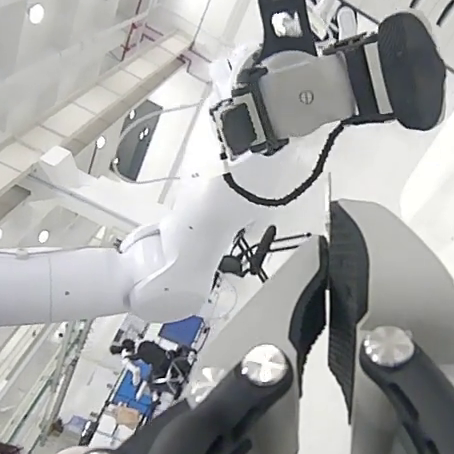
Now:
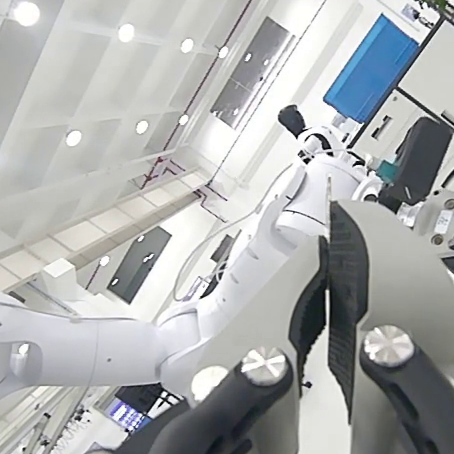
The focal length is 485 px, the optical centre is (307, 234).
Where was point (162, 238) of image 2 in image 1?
[154, 111]
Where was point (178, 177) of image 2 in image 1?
[157, 43]
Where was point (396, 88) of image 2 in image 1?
out of view
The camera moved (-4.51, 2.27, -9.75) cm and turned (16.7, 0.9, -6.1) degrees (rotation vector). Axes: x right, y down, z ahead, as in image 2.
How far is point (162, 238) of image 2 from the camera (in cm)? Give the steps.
In image 1: (154, 111)
Lens distortion: small
Corrected for the turn = (154, 111) rotated by (-16.7, -0.9, 6.1) degrees = (157, 239)
Shift in x = 157 − 162 = -5 px, too small to triangulate
Depth ≈ 577.0 cm
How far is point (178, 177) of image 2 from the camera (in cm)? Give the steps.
In image 1: (157, 43)
Lens distortion: small
Corrected for the turn = (157, 43) rotated by (-16.7, -0.9, 6.1) degrees = (172, 179)
Shift in x = 172 − 178 = -6 px, too small to triangulate
Depth ≈ 613.7 cm
